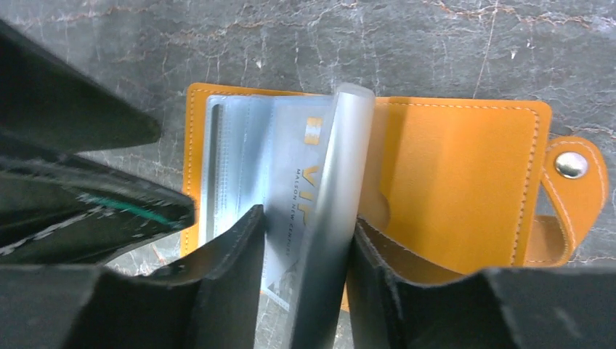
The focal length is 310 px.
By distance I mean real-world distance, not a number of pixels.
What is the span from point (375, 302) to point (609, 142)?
0.142 metres

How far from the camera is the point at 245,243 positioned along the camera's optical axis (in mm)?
96

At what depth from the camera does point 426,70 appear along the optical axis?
14.6 cm

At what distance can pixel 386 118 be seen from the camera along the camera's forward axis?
0.132 meters

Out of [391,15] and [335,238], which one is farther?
[391,15]

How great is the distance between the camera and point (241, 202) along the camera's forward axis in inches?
5.97

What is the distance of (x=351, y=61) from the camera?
151 mm

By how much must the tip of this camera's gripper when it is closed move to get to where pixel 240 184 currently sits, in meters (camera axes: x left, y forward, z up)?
(0.030, 0.001, 0.013)

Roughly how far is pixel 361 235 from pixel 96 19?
0.181m

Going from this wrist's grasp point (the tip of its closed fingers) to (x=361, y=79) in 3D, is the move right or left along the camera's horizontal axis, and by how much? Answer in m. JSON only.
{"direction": "right", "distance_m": 0.028}

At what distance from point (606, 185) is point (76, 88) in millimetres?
235

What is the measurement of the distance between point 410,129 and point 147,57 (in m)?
0.140

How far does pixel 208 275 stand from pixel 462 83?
0.445 feet

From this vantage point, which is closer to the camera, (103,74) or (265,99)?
(265,99)

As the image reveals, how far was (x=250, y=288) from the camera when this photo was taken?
0.099 meters

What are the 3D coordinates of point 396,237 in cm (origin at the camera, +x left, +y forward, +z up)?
(-3.9, 13.4, -2.6)

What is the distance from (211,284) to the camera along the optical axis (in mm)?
60

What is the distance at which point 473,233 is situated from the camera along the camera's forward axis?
0.407 feet

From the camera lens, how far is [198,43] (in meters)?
0.162

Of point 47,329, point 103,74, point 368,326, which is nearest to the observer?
point 47,329

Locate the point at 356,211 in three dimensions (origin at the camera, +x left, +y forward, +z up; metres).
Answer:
(-0.017, 0.109, -0.013)

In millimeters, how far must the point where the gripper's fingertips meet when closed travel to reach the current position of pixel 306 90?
59

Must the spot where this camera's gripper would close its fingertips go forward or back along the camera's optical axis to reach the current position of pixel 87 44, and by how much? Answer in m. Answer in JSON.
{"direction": "forward", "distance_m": 0.022}

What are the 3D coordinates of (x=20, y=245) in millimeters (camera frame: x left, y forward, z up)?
(82, 89, -20)

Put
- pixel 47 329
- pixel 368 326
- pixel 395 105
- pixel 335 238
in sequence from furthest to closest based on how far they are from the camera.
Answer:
pixel 395 105 > pixel 335 238 > pixel 368 326 > pixel 47 329

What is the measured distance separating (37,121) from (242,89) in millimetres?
89

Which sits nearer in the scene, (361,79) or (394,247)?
(394,247)
